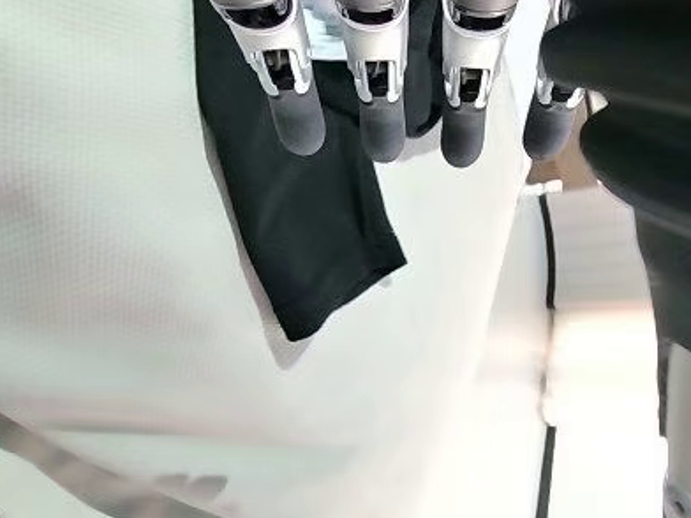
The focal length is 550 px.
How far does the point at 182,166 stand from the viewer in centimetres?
27.1

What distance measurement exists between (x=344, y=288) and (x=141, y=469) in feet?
0.55

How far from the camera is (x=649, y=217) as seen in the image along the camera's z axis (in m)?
0.07

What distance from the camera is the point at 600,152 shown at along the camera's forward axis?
67mm

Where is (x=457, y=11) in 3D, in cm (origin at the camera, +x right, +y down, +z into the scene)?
(2.9, -6.3, 14.0)

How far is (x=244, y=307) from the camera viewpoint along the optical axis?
0.996 feet

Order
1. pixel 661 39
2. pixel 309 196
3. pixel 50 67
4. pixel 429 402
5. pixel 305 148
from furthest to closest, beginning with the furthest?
pixel 429 402 > pixel 309 196 > pixel 50 67 > pixel 305 148 > pixel 661 39

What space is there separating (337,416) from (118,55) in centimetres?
24.4

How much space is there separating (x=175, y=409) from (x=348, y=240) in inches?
5.50

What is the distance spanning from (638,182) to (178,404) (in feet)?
1.00

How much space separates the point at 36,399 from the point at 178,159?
6.02 inches

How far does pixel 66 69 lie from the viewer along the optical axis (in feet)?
0.78

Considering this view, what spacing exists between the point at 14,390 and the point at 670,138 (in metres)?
0.33

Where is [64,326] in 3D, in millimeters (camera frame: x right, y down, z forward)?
(-133, 33, 283)

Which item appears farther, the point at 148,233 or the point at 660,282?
the point at 148,233

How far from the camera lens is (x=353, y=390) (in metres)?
0.37

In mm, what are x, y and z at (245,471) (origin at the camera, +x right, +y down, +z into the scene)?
(-63, 137, 364)

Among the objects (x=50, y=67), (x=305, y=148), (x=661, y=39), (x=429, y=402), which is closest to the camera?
(x=661, y=39)

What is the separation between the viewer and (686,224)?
60 millimetres

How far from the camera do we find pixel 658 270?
0.07 meters

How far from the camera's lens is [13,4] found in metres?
0.22

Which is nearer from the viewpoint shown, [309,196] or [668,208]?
[668,208]

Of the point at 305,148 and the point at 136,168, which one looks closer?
the point at 305,148
